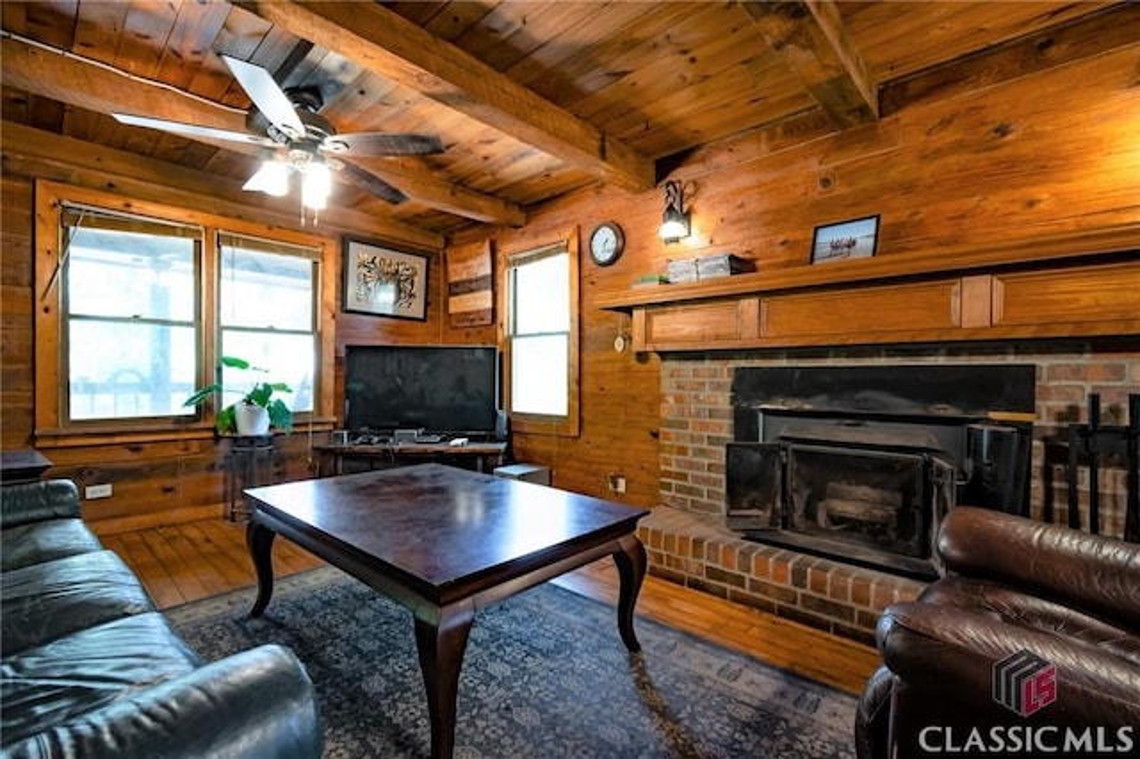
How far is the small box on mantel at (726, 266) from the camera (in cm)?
277.5
